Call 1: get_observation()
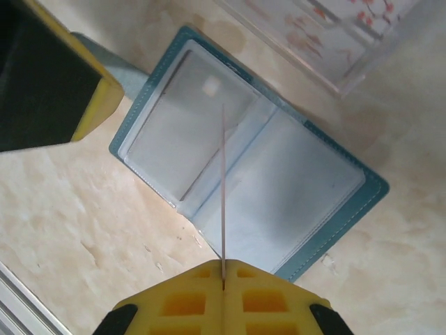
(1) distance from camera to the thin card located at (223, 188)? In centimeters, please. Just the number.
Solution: 17.3
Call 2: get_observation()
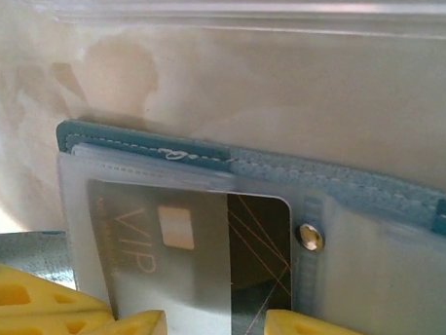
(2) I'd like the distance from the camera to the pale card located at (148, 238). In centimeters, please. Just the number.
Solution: 9.9
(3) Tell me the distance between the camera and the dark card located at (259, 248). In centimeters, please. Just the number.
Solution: 8.5
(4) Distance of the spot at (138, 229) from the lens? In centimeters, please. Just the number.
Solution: 9.9
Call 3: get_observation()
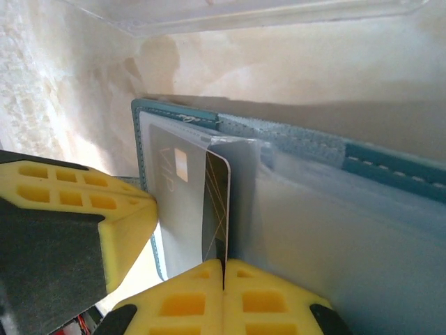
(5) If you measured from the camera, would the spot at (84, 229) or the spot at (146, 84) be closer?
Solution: spot at (84, 229)
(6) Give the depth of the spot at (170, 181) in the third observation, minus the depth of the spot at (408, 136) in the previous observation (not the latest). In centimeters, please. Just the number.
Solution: 4.4
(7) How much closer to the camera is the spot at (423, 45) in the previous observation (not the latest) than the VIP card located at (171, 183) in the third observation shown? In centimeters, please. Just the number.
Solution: 4.9
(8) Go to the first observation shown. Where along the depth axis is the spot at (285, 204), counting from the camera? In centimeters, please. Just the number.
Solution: 15.8
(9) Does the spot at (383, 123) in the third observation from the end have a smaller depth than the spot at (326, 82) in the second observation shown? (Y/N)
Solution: N
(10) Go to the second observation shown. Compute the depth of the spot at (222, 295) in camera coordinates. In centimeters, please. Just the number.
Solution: 9.4
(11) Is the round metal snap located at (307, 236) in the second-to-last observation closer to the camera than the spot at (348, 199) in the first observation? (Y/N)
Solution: Y
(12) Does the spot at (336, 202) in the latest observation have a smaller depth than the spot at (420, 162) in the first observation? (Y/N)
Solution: Y
